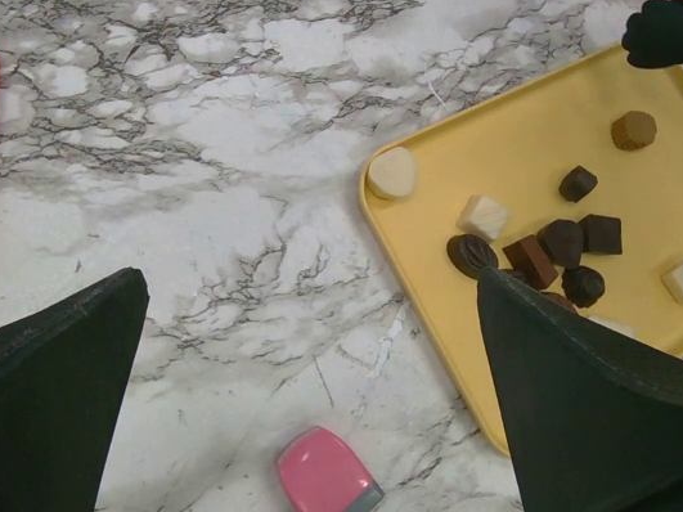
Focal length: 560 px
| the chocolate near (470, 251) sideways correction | right: 9.4 centimeters |
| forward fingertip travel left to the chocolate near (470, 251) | 12.9 centimeters |
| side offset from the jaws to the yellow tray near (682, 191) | right: 27.8 centimeters |
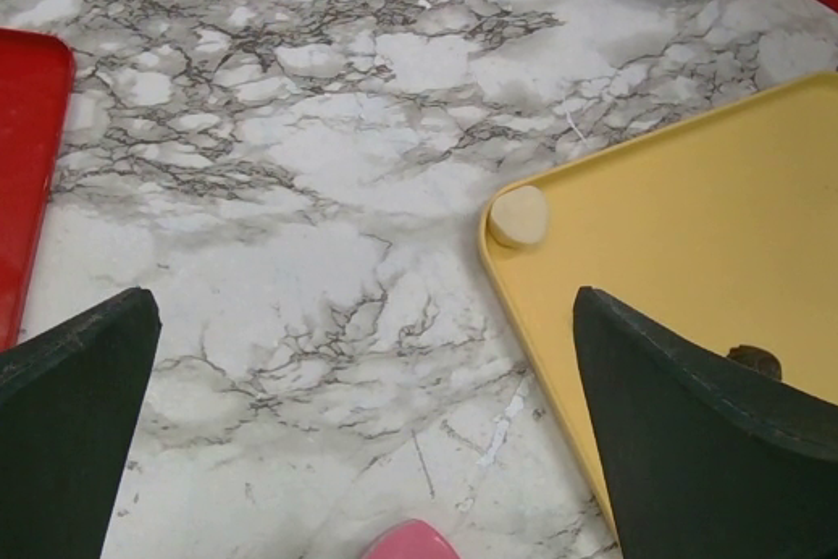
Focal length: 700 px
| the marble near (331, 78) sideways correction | left: 2.8 centimeters |
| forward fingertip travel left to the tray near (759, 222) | 18.6 centimeters |
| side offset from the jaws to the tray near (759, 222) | right: 23.0 centimeters |
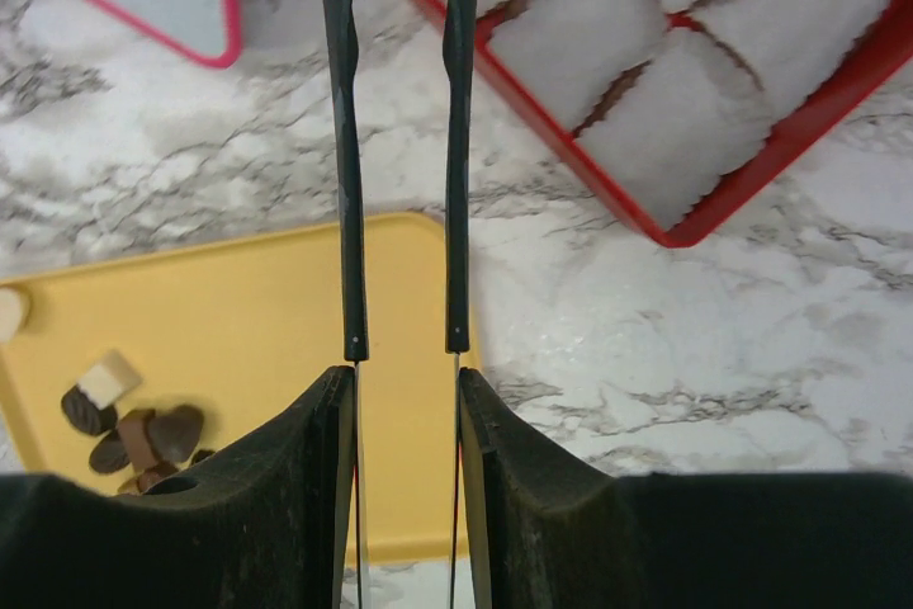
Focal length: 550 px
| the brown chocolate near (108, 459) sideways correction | left: 19.7 centimeters |
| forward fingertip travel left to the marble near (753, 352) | 9.8 centimeters |
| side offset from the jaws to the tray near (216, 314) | left: 12.0 centimeters |
